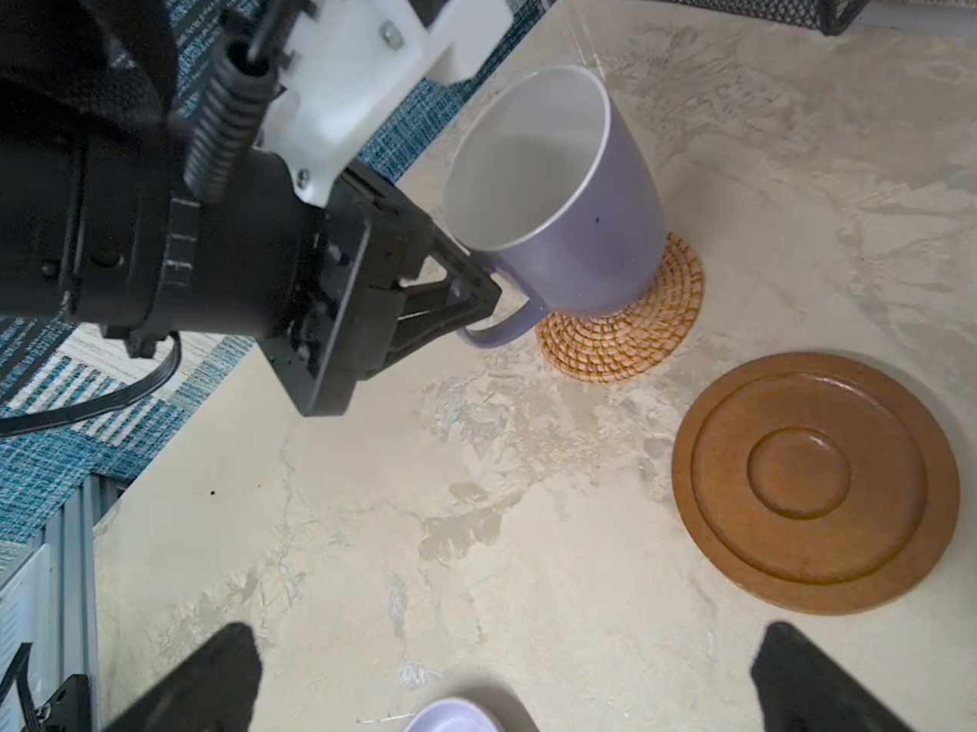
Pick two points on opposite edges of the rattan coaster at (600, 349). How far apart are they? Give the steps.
Real span ≈ 9.9 cm
Edge pixels: (559, 369), (702, 271)
Apparent span = √((702 − 559)² + (369 − 271)²) = 173 px
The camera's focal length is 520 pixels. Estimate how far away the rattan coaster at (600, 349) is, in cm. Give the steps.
Depth = focal length × real span / apparent span = 520 × 9.9 / 173 = 29.8 cm
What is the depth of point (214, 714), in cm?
8.1
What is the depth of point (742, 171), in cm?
32.5
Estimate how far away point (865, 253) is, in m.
0.266
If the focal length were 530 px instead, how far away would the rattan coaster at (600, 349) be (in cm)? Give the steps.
Depth = focal length × real span / apparent span = 530 × 9.9 / 173 = 30.3 cm
